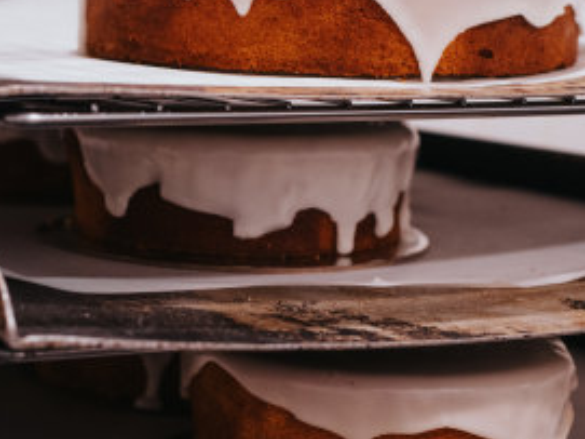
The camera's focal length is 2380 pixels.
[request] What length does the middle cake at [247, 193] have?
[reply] 17.5 cm, roughly.
